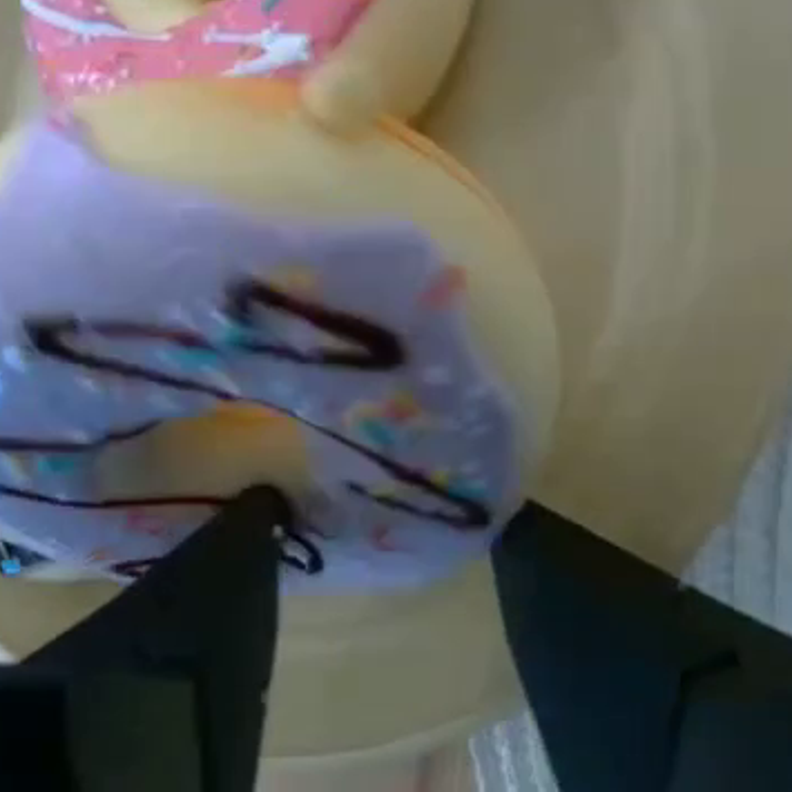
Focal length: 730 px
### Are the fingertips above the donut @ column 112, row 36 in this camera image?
no

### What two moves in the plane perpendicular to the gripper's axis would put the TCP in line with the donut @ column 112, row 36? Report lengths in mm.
46 mm left, 71 mm up

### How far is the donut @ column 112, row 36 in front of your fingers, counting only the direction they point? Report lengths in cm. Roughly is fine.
3 cm

